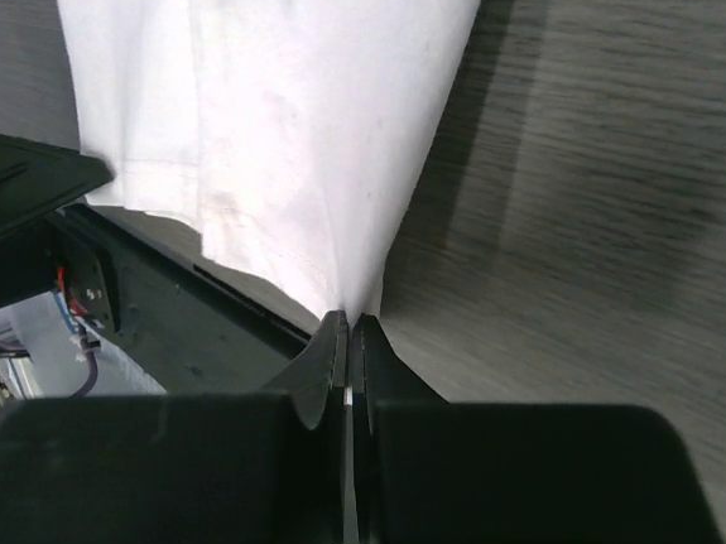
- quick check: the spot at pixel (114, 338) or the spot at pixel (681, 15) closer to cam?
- The spot at pixel (681, 15).
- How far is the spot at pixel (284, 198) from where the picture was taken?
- 178 mm.
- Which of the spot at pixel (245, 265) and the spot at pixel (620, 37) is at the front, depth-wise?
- The spot at pixel (620, 37).
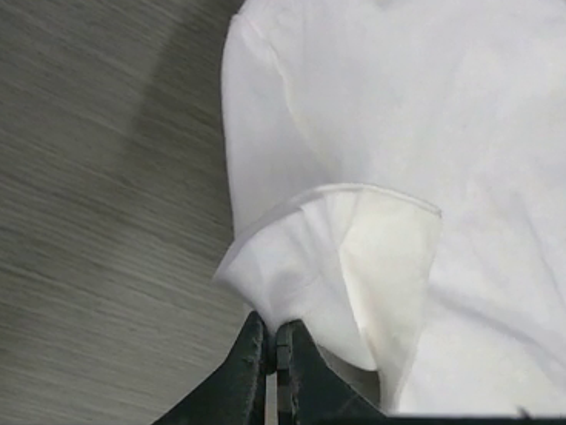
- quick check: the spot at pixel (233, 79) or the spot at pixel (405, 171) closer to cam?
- The spot at pixel (233, 79).
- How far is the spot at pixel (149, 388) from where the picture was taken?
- 316 mm.
